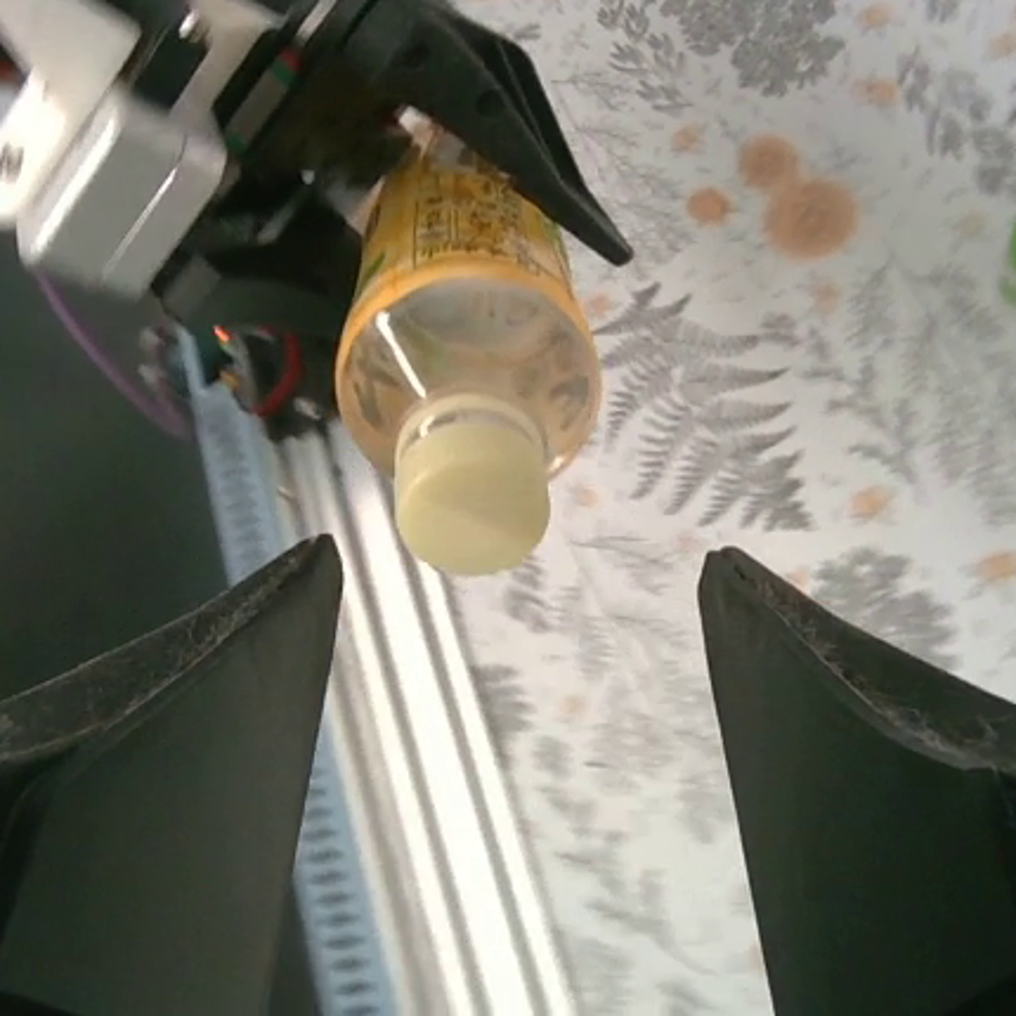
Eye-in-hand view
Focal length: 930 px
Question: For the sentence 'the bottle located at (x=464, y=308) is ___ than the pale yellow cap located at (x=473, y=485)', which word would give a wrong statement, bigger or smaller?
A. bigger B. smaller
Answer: B

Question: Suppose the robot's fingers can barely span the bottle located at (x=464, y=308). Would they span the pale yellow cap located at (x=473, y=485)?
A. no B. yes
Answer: B

